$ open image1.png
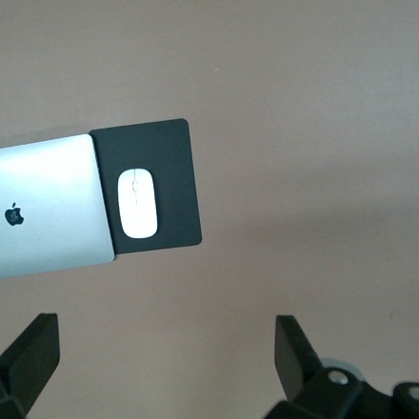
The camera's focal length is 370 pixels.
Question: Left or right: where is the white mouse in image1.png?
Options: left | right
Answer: left

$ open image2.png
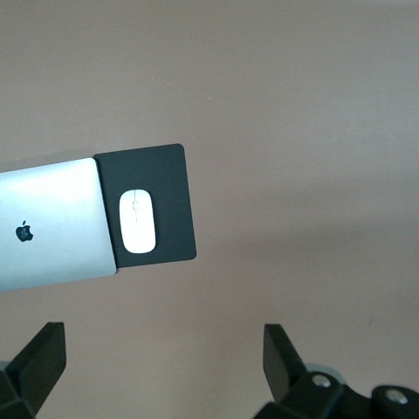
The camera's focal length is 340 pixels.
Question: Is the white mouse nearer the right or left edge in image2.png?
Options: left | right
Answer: left

